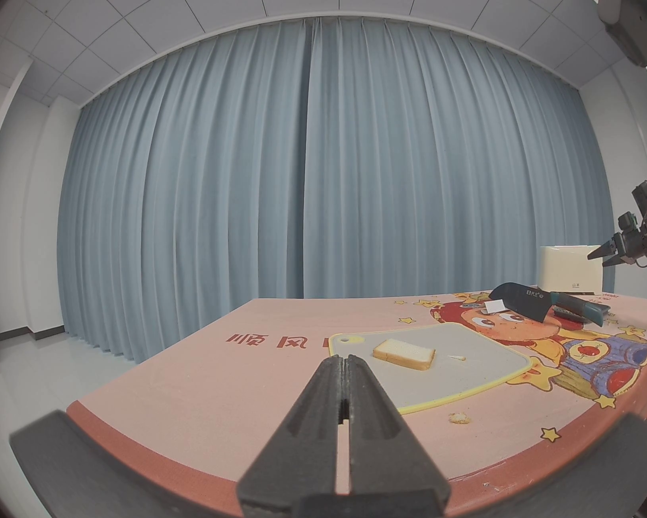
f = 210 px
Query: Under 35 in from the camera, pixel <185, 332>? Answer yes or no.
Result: No
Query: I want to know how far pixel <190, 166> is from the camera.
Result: 47.3 in
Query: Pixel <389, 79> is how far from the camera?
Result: 42.8 in
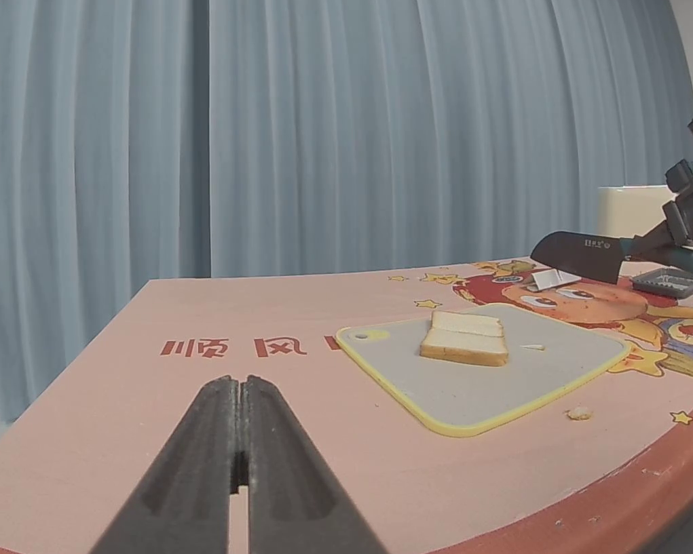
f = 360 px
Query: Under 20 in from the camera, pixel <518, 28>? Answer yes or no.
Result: No
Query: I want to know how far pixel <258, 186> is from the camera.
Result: 43.5 in
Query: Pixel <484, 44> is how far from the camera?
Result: 50.4 in
